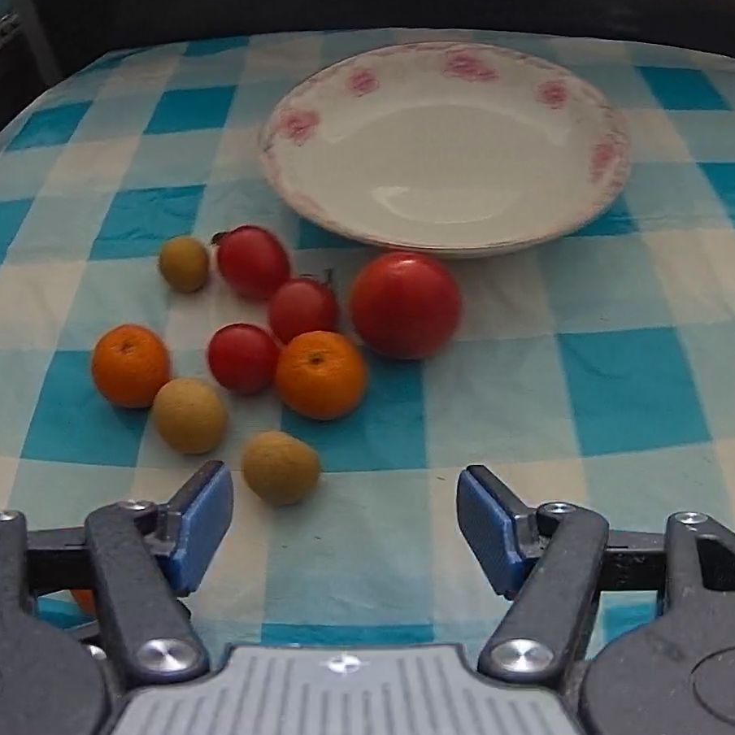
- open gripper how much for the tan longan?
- 0.028 m
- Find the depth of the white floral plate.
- 0.311 m
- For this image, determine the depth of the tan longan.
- 0.198 m
